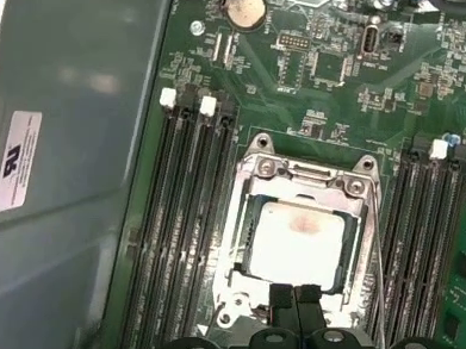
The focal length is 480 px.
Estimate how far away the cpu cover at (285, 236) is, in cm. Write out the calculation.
Actual size ≈ 7.5 cm
Edges: (226, 227), (370, 249)
Apparent size = sqrt((370 - 226)^2 + (249 - 227)^2) = 146 px
Depth = focal length * actual size / apparent size = 480 * 7.5 / 146 = 24.7 cm
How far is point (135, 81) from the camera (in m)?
0.229
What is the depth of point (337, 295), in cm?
23.7
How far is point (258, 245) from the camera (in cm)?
23.8
